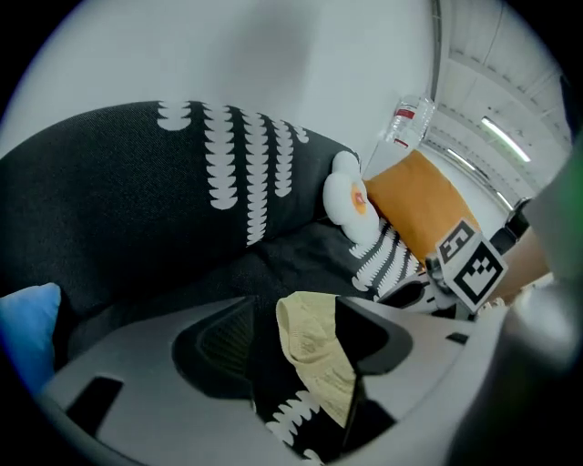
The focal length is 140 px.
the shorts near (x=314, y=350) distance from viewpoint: 6.0 in
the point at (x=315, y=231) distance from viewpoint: 15.9 in
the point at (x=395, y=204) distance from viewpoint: 19.3 in
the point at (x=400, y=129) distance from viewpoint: 27.0 in
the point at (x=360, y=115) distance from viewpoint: 18.4 in
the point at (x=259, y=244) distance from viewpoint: 12.4 in
